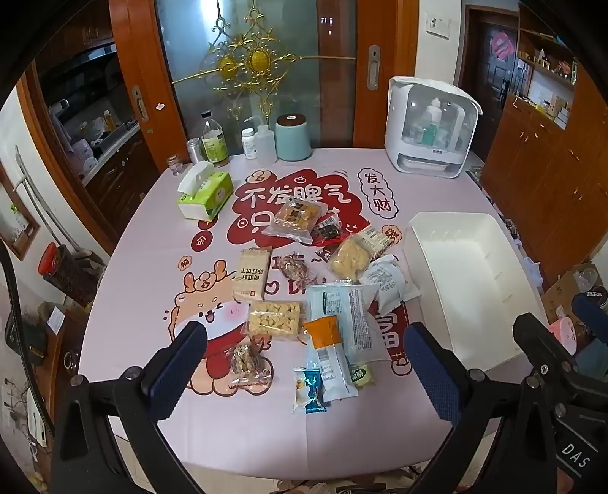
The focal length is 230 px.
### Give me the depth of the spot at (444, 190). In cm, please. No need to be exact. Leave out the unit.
59

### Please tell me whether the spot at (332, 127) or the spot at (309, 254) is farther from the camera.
spot at (332, 127)

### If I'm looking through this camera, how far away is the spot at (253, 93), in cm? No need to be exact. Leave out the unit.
60

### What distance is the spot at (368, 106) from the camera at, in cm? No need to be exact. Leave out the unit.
63

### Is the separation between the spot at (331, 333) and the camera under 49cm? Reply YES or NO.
YES

